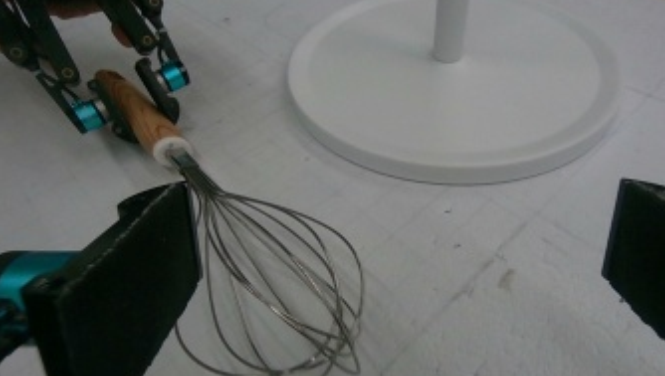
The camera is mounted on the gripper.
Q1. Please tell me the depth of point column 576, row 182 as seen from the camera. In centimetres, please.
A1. 20.8 centimetres

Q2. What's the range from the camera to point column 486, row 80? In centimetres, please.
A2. 25.4 centimetres

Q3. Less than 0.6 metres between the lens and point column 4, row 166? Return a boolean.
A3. true

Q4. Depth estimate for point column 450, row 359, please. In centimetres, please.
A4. 15.8 centimetres

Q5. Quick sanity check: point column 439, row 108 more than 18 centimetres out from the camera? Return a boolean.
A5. true

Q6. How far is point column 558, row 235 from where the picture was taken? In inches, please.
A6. 7.4 inches

